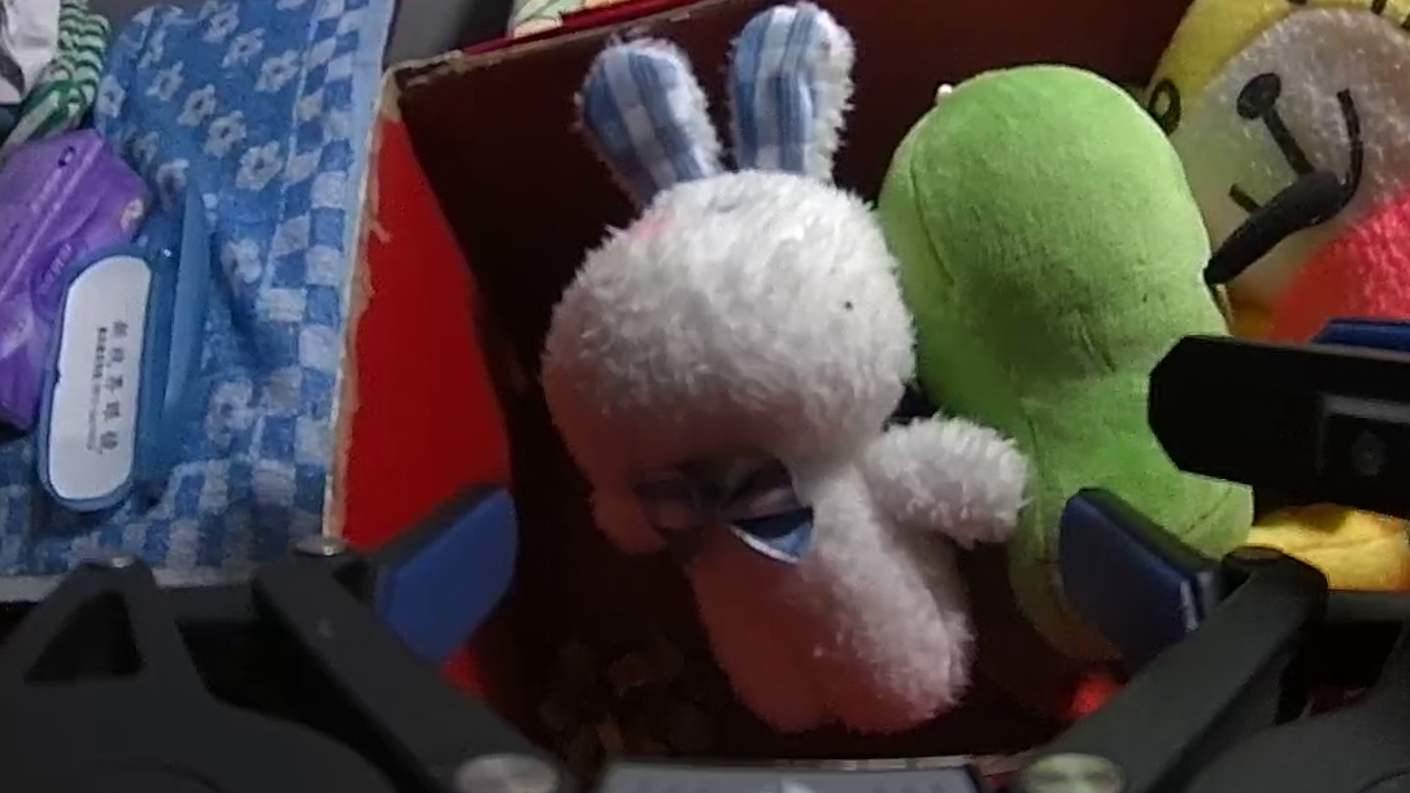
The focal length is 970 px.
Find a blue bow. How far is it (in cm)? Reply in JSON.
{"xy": [747, 492], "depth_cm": 18.4}
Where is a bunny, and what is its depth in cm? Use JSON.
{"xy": [732, 352], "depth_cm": 17.5}
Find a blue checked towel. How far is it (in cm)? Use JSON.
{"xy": [248, 94], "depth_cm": 49.2}
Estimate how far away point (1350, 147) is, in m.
0.19
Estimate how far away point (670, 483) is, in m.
0.19
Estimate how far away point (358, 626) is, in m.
0.08
